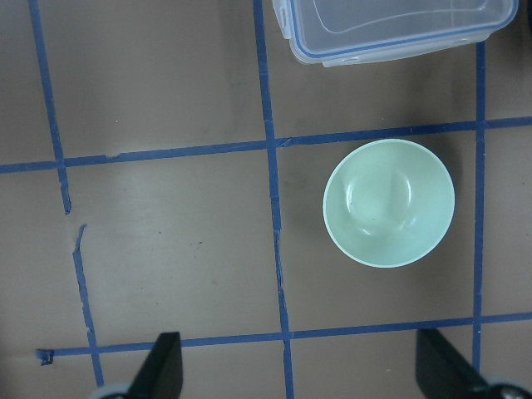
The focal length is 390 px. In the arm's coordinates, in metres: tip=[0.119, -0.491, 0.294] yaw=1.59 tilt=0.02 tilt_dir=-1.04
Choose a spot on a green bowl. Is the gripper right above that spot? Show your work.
Green bowl: pixel (388, 202)
Where the gripper would land: (281, 217)
Offset right in the picture ≈ 0.124 m
Offset up in the picture ≈ 0.017 m
Picture right, in the arm's axes = (cos(yaw), sin(yaw)) = (cos(1.59), sin(1.59)) = (-0.019, 1.000)
Picture up, in the arm's axes = (-sin(yaw), cos(yaw)) = (-1.000, -0.019)
Move = offset right * picture right + offset up * picture up = 0.124 * (-0.019, 1.000) + 0.017 * (-1.000, -0.019) = (-0.019, 0.124) m
Target = tip + move = (0.119, -0.491) + (-0.019, 0.124) = (0.100, -0.367) m
Length of the move = sqrt((-0.019)^2 + 0.124^2) = 0.125 m
Lined up (within 0.02 m)? 0.125 >= 0.02, so no
